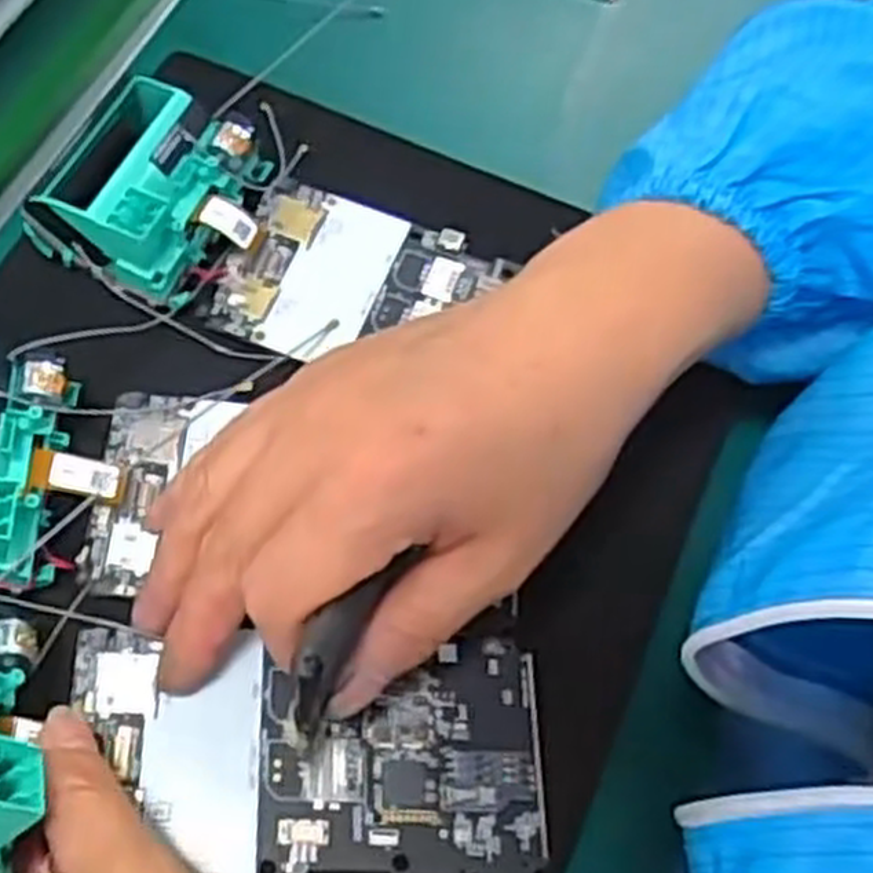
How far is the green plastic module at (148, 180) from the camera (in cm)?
37.6
